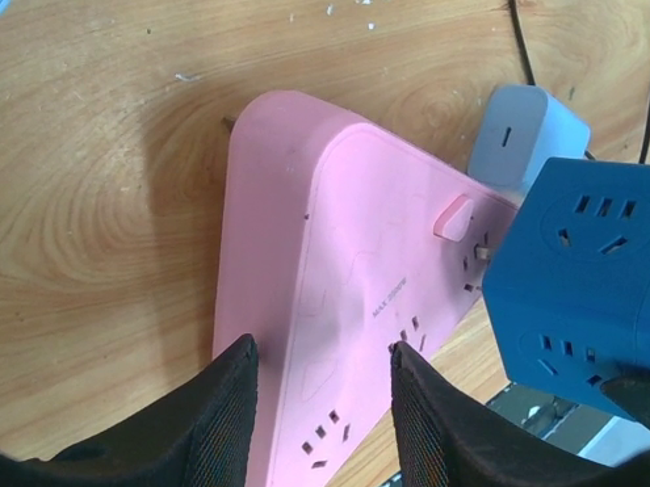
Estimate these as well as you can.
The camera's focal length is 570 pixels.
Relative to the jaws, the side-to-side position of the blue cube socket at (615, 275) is 3 inches to the right.
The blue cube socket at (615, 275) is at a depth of 6 inches.
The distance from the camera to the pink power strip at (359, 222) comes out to 5 inches.
